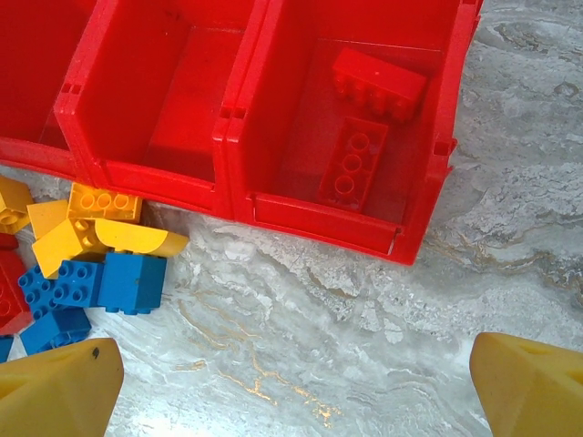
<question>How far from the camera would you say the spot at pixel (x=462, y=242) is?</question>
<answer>Approximately 241 mm</answer>
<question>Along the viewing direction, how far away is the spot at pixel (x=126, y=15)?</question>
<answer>Approximately 252 mm</answer>
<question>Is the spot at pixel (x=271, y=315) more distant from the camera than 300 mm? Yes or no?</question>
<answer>No</answer>
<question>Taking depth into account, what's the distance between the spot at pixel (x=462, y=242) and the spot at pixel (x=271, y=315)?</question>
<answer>Approximately 143 mm</answer>
